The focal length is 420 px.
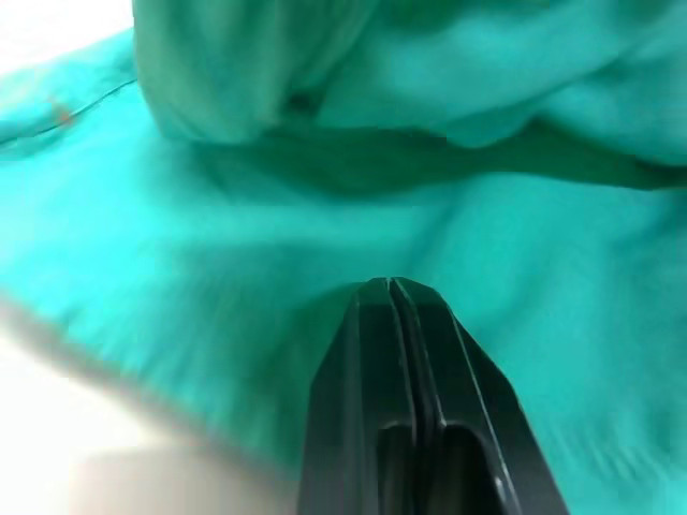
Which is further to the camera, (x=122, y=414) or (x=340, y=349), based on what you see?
(x=122, y=414)

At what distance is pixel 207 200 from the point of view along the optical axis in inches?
4.39

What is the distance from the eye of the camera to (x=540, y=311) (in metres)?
0.09

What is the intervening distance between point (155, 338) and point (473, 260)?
76 mm

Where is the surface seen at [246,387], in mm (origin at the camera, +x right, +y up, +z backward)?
(-20, -28, -90)

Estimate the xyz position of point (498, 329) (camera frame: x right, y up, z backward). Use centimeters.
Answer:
(3.4, -1.6, -9.3)

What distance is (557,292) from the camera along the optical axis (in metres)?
0.10

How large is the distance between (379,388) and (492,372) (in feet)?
0.06

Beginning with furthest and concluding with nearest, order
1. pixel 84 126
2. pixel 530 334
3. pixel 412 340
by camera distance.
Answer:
pixel 84 126
pixel 530 334
pixel 412 340

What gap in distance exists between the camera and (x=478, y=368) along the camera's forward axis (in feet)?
0.22

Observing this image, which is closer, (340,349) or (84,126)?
(340,349)

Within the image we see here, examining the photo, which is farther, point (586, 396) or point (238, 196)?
point (238, 196)

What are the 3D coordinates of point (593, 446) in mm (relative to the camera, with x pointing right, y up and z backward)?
(48, -36, -79)

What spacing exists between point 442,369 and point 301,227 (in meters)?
0.06

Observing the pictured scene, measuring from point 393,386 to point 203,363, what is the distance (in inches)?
1.94

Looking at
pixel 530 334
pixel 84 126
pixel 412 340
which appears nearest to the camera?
pixel 412 340

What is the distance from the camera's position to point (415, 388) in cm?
6.3

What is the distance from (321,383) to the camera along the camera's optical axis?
6.8 cm

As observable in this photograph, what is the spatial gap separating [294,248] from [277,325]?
0.78 inches

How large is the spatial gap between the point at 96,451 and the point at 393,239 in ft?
0.28

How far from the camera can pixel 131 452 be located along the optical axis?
0.308 ft

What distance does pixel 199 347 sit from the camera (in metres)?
0.09

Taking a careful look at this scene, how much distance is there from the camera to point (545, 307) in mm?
93
